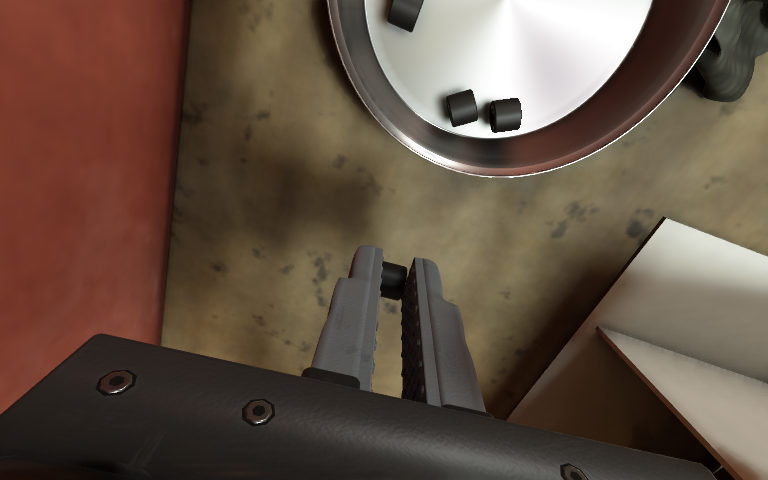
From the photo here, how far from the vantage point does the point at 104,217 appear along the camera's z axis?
178 mm

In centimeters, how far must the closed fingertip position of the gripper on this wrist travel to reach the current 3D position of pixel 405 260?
9.0

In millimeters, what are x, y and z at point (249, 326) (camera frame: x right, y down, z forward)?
(-101, 65, 276)

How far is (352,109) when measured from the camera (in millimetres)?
200

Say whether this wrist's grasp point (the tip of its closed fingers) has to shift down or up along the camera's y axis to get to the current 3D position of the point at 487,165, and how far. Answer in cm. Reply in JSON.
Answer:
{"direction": "up", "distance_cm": 4.8}

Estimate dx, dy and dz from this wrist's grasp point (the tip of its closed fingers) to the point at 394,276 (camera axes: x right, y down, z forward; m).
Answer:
(0.001, 0.001, -0.001)

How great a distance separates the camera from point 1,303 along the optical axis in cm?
13.7

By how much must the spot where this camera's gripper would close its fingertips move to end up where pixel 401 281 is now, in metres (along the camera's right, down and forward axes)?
(0.004, 0.003, -0.001)

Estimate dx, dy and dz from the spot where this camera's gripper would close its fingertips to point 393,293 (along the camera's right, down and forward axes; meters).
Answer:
(0.000, 0.008, 0.000)

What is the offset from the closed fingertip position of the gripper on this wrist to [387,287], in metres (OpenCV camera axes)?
(-0.002, 0.006, -0.001)

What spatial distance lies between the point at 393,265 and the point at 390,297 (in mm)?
13

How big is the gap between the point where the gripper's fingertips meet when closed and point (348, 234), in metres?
0.09

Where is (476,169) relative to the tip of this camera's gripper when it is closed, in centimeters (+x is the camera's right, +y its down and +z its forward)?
(3.9, -4.6, 1.9)

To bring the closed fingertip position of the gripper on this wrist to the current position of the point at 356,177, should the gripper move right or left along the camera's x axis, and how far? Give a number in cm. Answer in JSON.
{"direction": "left", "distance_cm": 2.0}

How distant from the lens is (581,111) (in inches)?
7.06

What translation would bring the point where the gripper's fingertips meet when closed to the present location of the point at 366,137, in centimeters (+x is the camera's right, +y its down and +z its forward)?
(-1.3, -7.1, 5.5)

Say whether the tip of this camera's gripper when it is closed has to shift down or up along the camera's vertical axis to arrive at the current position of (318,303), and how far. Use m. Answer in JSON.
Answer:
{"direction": "down", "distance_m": 0.032}

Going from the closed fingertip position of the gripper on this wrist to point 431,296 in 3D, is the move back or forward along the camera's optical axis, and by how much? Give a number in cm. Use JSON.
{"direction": "back", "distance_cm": 3.0}
